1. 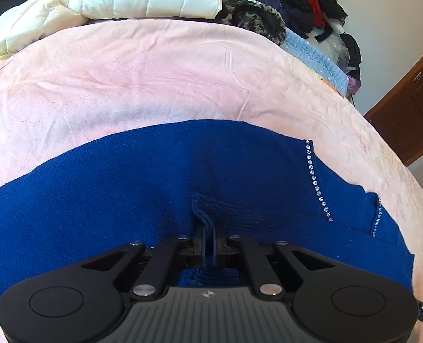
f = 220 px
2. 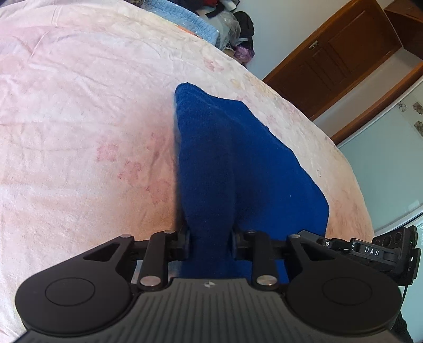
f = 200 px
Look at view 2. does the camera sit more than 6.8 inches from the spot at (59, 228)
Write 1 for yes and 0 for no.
0
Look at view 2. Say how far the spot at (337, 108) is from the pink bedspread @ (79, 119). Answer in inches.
101.0 inches
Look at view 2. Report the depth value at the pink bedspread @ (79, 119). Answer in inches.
5.2 inches
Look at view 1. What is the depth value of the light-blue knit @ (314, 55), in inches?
22.0 inches
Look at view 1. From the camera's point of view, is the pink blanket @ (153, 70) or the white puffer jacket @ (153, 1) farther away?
the white puffer jacket
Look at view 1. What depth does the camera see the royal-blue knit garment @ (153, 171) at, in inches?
6.3 inches
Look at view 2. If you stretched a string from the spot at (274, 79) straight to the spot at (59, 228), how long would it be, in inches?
86.8 inches
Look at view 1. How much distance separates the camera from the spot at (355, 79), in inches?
53.1 inches
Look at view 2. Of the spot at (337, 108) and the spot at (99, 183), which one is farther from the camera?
the spot at (337, 108)
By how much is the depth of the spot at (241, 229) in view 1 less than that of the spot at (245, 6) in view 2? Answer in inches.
46.1 inches
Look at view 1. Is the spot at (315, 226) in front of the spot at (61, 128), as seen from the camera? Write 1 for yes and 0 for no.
0
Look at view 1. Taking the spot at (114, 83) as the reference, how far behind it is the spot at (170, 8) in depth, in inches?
3.5 inches
